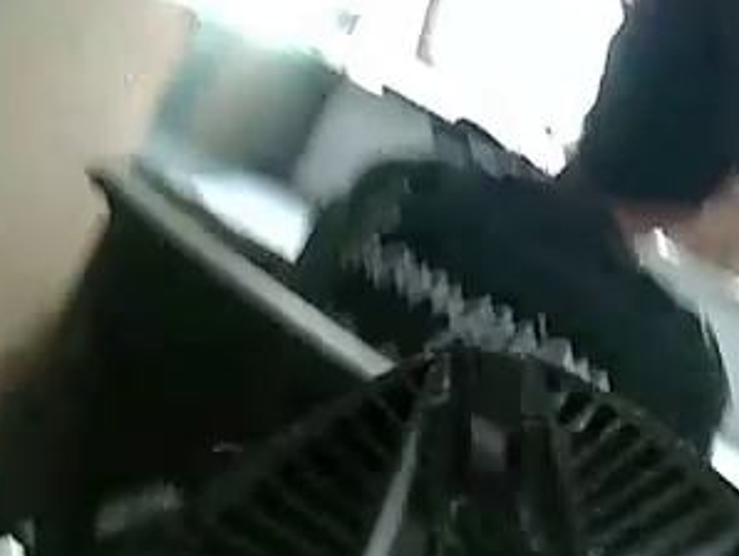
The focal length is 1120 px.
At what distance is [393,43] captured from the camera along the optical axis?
8.082ft

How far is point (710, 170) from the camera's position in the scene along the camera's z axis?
1033 millimetres

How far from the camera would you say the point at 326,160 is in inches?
92.70

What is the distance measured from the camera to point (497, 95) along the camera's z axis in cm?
242.2

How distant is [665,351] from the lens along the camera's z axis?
3.286 ft

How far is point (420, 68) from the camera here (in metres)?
2.46

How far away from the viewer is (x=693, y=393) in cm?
101.7
